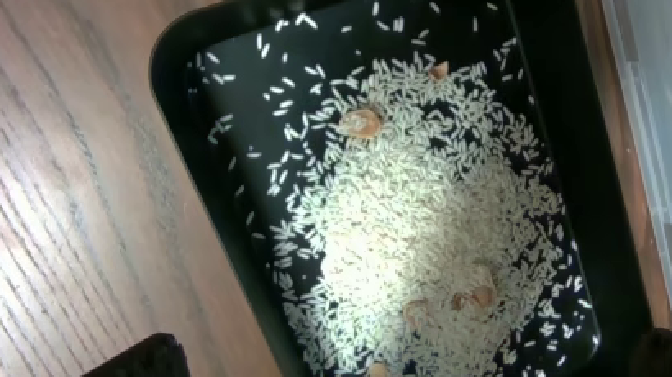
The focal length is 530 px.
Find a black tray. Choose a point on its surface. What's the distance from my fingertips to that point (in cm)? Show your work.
Where the fingertips would meet: pixel (401, 360), depth ≈ 9.5 cm
Black tray: pixel (189, 56), depth ≈ 23.0 cm
Forward = object depth - fingertip depth = 23.0 - 9.5 = 13.5 cm
Right of the fingertips ≈ -9.3 cm
Down from the fingertips ≈ -8.4 cm
Total distance = √(forward² + right² + down²) = √(13.5² + (-9.3)² + (-8.4)²) = 18.4 cm
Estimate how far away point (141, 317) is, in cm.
24.6
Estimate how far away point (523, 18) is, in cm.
28.0
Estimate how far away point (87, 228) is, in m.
0.234
